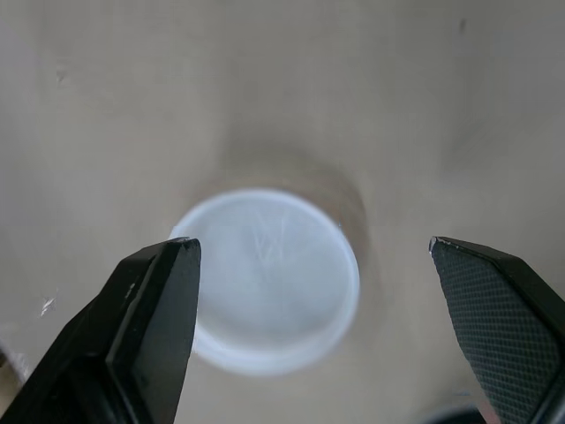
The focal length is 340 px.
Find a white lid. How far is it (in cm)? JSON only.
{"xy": [277, 298], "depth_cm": 12.1}
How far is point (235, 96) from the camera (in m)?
0.103
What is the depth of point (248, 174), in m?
0.110
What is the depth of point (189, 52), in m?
0.100
